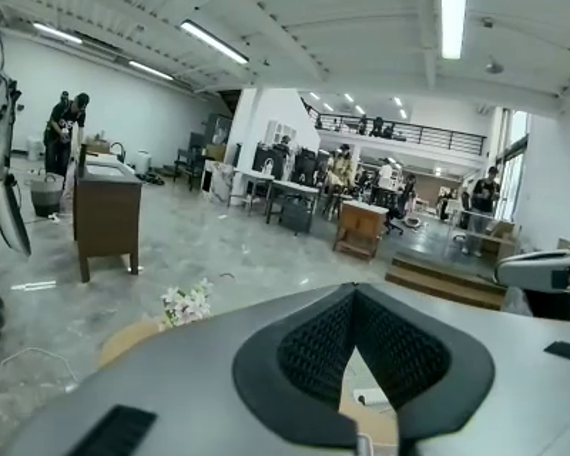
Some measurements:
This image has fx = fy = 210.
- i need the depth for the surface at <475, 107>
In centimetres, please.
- It's roughly 307 centimetres from the lens.
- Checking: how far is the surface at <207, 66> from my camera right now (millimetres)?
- I'd say 4008 millimetres.
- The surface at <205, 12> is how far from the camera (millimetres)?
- The depth is 2162 millimetres.
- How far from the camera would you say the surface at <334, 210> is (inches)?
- Maybe 169 inches.
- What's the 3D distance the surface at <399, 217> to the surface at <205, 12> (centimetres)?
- Close to 465 centimetres.
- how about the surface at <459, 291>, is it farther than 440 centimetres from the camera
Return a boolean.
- false
